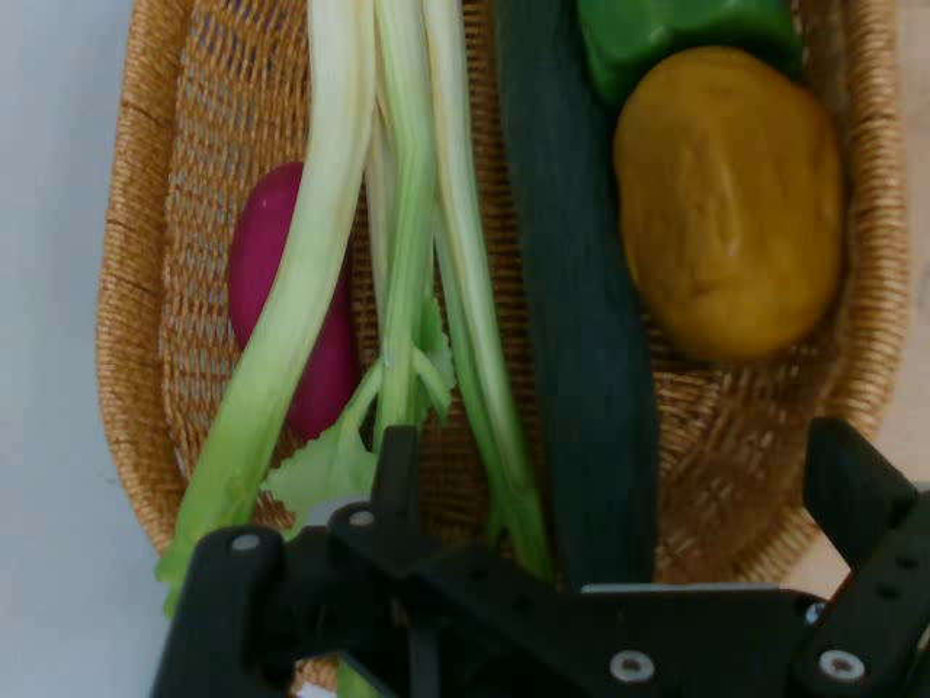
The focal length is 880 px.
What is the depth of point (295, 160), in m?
0.38
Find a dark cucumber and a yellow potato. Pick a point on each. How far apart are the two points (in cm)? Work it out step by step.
Dark cucumber: at (573, 335), depth ≈ 26.3 cm
Yellow potato: at (727, 197), depth ≈ 24.2 cm
Difference across the image ≈ 5.5 cm
Depth difference = 26.3 - 24.2 = 2.1 cm
Straight-line distance = sqrt(difference across the image^2 + depth difference^2) = sqrt(5.5^2 + 2.1^2) = 5.9 cm
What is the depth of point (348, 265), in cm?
34.4
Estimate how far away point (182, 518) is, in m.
0.27
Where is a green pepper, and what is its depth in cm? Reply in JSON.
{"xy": [677, 32], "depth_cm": 26.7}
